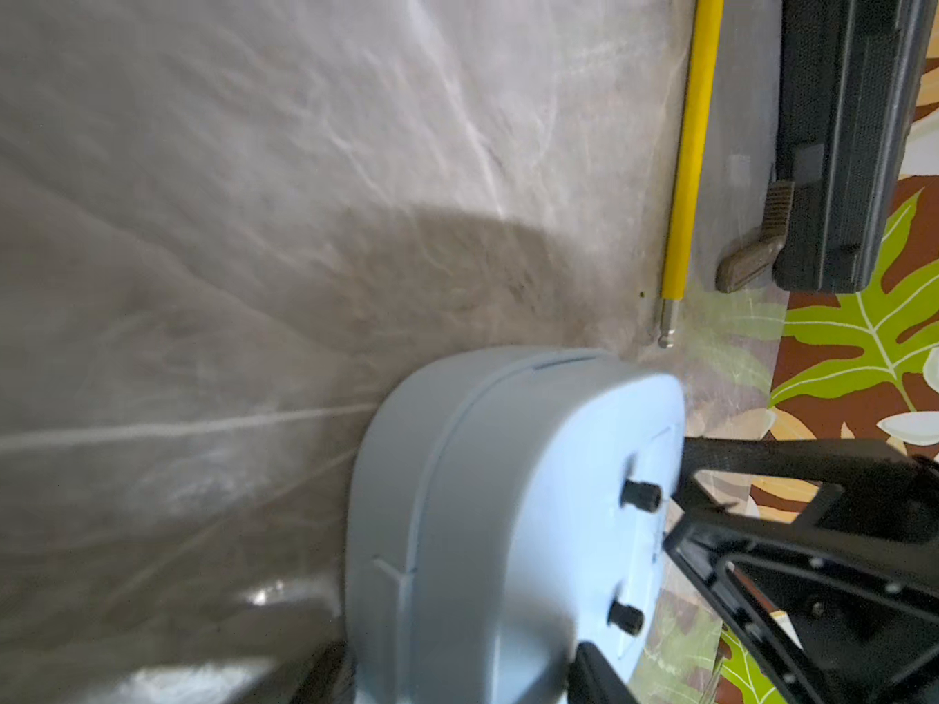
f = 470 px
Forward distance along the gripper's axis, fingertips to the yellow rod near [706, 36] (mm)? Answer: ~156 millimeters.
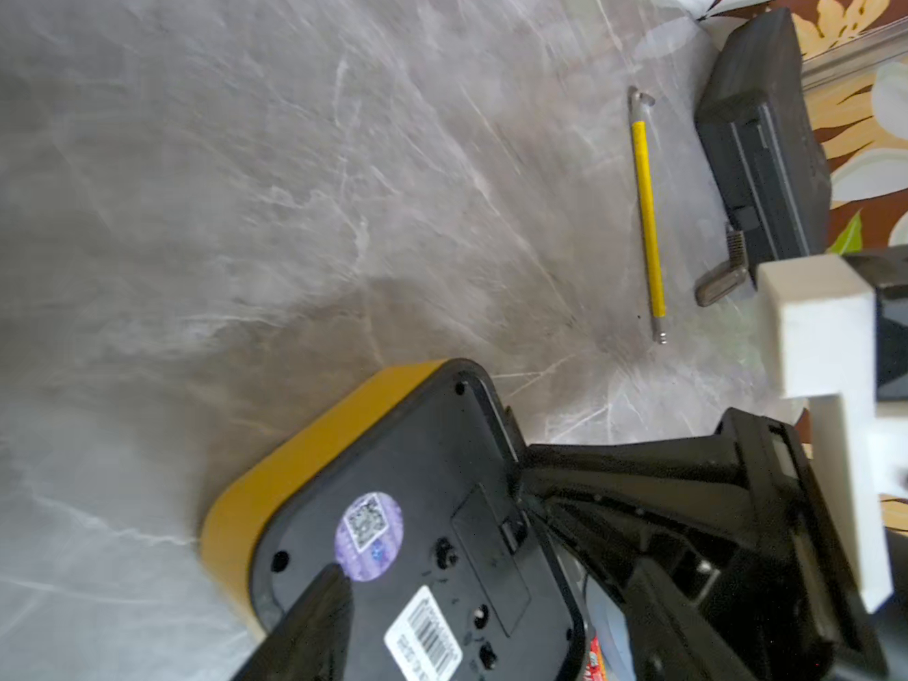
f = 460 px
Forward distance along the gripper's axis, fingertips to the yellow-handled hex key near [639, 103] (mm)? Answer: ~328 millimeters.
